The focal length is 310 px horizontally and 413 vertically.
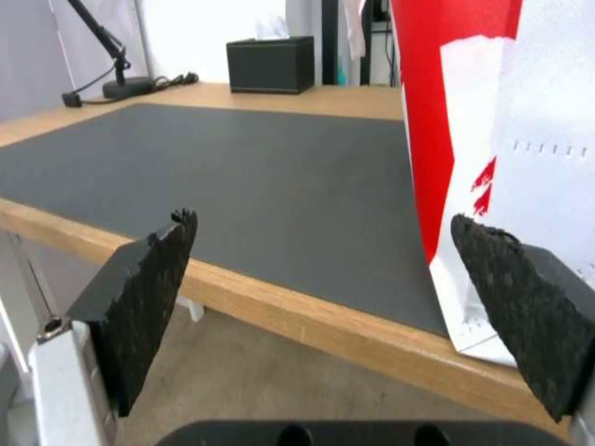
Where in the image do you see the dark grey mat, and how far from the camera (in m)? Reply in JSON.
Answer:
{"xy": [235, 172], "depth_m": 0.442}

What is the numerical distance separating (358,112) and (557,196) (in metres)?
0.468

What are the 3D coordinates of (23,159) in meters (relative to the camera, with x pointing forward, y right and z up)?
(0.542, -0.491, 0.086)

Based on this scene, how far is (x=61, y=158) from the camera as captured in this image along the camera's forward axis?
531 millimetres

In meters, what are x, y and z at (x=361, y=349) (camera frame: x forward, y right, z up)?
(0.245, 0.052, -0.077)

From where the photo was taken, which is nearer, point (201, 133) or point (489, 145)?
point (489, 145)

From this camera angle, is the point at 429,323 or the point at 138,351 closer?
the point at 138,351

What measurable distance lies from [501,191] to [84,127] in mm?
777

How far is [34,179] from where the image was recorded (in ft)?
1.561

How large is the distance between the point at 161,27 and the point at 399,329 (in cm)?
109.1

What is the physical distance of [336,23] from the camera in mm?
926

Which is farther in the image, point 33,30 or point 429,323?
point 33,30

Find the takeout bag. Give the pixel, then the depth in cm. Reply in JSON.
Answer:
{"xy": [529, 122], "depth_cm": 16.3}

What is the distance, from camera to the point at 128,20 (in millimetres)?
994

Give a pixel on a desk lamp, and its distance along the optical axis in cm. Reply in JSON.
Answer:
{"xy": [119, 71], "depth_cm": 89.3}

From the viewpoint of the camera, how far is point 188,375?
1219mm

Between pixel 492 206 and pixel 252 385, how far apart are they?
111.6 cm

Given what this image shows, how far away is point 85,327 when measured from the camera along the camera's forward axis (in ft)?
0.238

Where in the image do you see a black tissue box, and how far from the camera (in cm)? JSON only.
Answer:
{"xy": [270, 64], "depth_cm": 76.2}

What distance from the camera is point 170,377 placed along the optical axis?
1217mm

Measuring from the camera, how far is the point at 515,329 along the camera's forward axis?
93 mm
